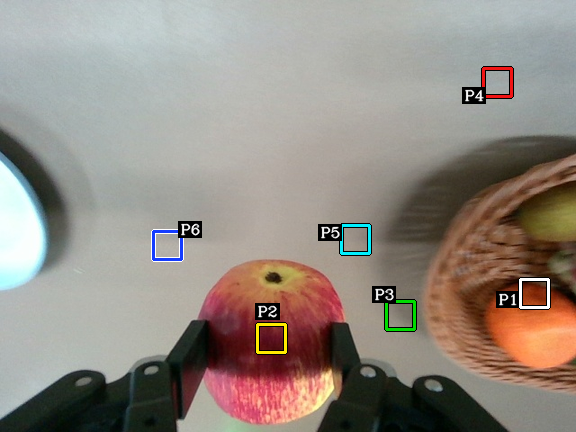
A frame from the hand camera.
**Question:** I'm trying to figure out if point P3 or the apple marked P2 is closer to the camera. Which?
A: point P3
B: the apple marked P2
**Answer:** B

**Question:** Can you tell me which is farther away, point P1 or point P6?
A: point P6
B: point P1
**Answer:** A

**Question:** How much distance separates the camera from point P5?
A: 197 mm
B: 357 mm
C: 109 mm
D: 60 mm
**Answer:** B

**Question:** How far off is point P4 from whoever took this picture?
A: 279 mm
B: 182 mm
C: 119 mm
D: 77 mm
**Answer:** A

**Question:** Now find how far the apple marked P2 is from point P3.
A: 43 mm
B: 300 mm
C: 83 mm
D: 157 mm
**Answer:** B

